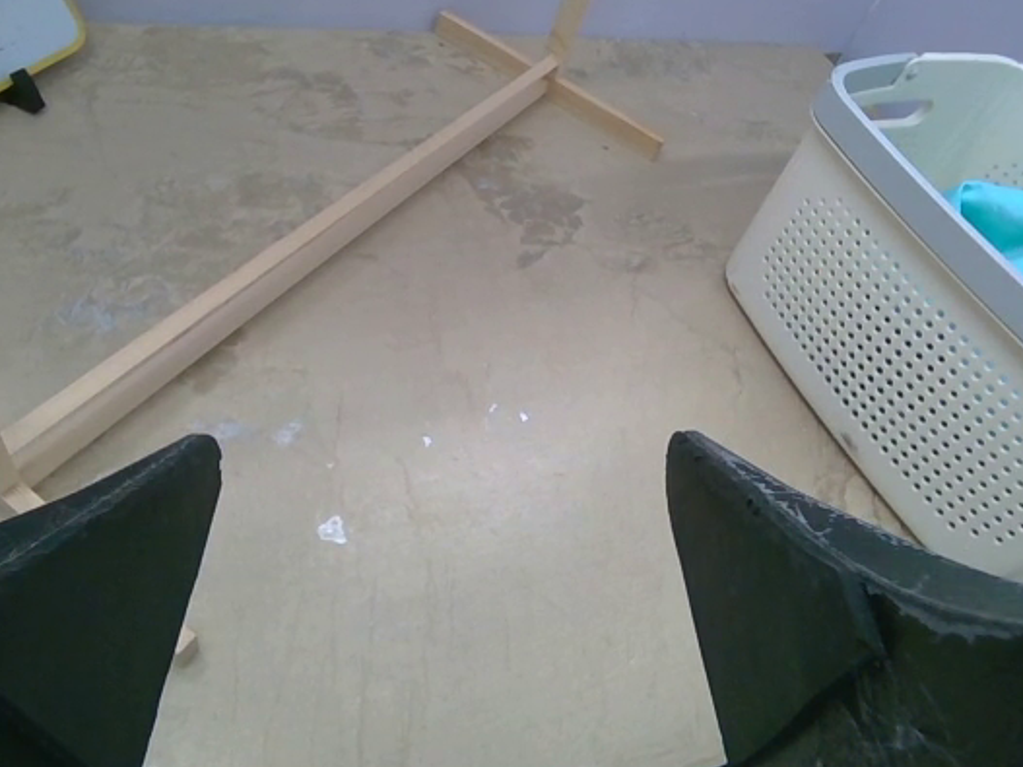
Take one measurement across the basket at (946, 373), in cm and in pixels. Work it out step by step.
Real size ≈ 35.2 cm
Edges: (911, 57), (911, 529)
Size in pixels = 529 - 57 = 472 px
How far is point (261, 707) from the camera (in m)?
0.371
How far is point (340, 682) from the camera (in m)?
0.386
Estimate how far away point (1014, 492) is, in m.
0.448
